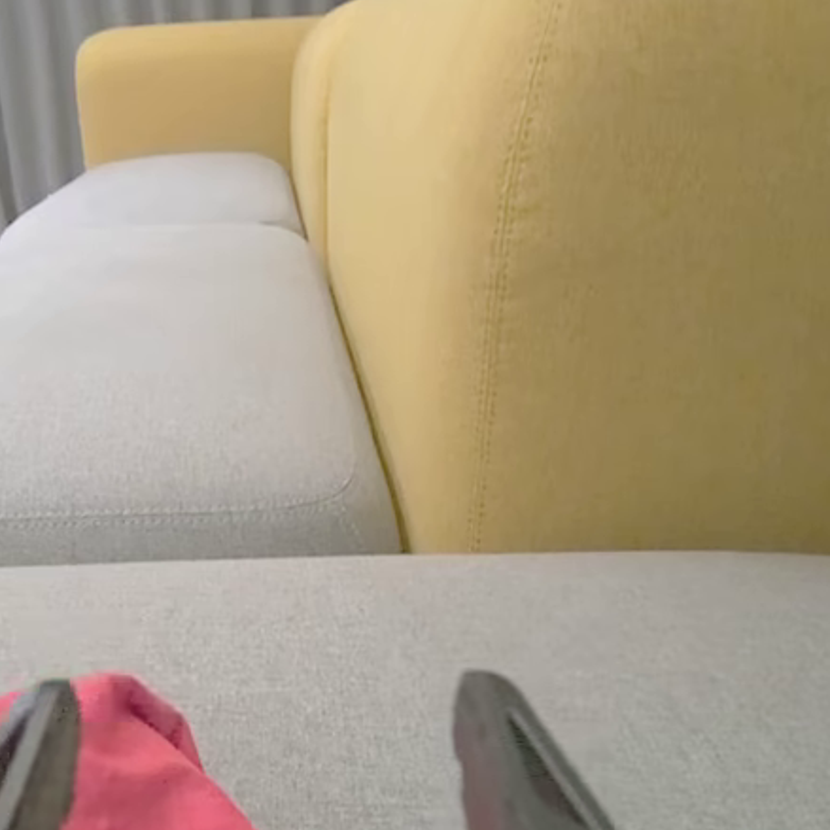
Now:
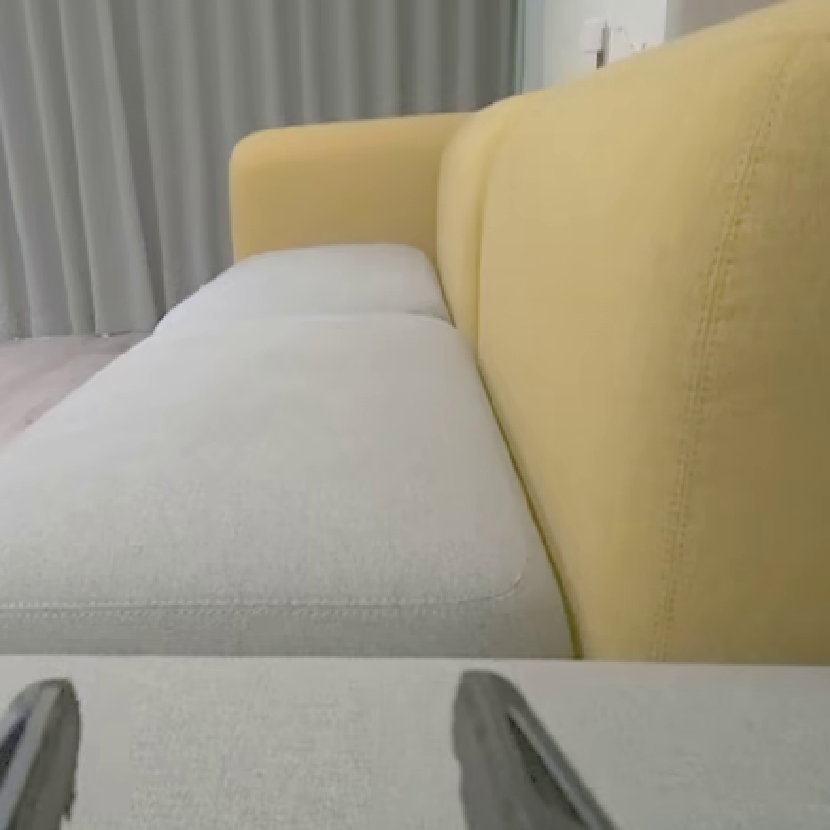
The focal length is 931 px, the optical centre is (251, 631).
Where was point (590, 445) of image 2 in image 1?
[411, 348]
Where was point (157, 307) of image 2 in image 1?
[6, 219]
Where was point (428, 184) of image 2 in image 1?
[281, 90]
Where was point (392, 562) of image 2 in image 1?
[223, 469]
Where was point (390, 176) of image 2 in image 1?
[242, 82]
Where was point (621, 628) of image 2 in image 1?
[439, 524]
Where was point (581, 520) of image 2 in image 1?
[405, 423]
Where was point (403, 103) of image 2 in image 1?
[257, 5]
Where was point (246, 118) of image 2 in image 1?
[93, 18]
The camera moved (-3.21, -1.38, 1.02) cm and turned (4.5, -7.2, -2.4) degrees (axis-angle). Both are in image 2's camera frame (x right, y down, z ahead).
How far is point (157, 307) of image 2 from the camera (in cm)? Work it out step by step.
In image 1: (6, 219)
Lens distortion: small
Corrected for the turn = (6, 219) rotated by (-4.5, 7.2, 2.4) degrees = (148, 305)
Parallax in x = 148 - 157 = -9 px, too small to triangulate
Estimated depth ≈ 376.4 cm
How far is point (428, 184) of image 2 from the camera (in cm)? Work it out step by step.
In image 1: (281, 90)
Lens distortion: small
Corrected for the turn = (281, 90) rotated by (-4.5, 7.2, 2.4) degrees = (416, 182)
Parallax in x = 416 - 428 = -12 px
Pixels from centre = 416 - 251 = 165 px
Depth = (focal length * move right - pixels from centre * move ahead) / parallax = (931 * (-3.21) - 165 * 1.02) / (-12) = (-2988.51 - 168.3) / (-12) = -3156.81 / (-12) = 263.1 cm
